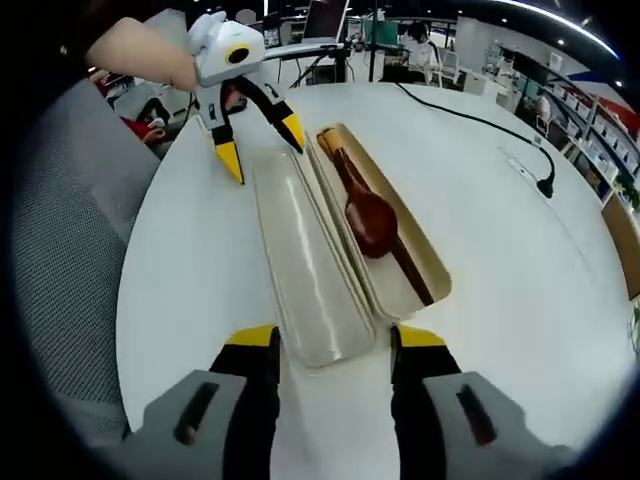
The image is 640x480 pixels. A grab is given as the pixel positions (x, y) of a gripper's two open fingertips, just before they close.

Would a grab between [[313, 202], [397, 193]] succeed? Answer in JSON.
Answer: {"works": true}

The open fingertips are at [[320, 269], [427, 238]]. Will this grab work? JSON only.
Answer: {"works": false, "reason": "off_balance"}

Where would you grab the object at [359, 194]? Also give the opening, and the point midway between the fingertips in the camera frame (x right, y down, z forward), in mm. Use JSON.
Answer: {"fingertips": [[316, 231], [412, 207]], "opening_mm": 87, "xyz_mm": [31, -13, 170]}

